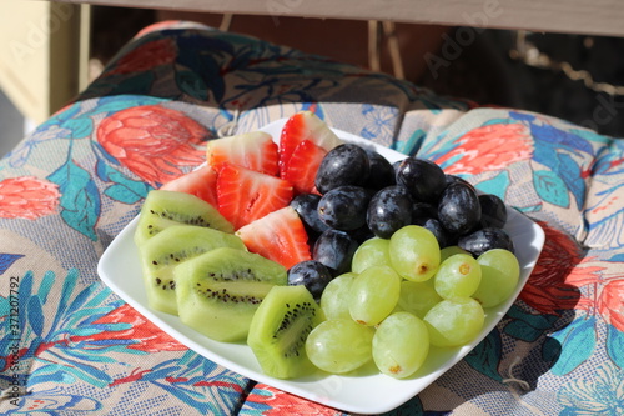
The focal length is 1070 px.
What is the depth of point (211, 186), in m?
0.521
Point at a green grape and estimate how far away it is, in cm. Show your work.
Pixel: (340, 345)
Opposite edges: (306, 350), (371, 341)
Apparent span = √((371 − 306)² + (350 − 341)²) = 66 px
True span ≈ 2.7 cm
Depth = focal length × true span / apparent span = 1070 × 2.7 / 66 = 43.8 cm
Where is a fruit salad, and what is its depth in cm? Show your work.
Pixel: (326, 254)
Opposite edges: (135, 235), (517, 272)
Apparent span = √((517 − 135)² + (272 − 235)²) = 384 px
True span ≈ 16.8 cm
Depth = focal length × true span / apparent span = 1070 × 16.8 / 384 = 46.8 cm
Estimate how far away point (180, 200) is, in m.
0.497
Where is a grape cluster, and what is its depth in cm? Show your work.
Pixel: (390, 209)
Opposite edges: (300, 214), (502, 204)
Apparent span = √((502 − 300)² + (214 − 204)²) = 202 px
True span ≈ 9.1 cm
Depth = focal length × true span / apparent span = 1070 × 9.1 / 202 = 48.2 cm
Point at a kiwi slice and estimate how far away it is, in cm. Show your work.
Pixel: (225, 291)
Opposite edges: (179, 314), (280, 264)
Apparent span = √((280 − 179)² + (314 − 264)²) = 113 px
True span ≈ 4.8 cm
Depth = focal length × true span / apparent span = 1070 × 4.8 / 113 = 45.5 cm
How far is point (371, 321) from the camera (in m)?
0.435
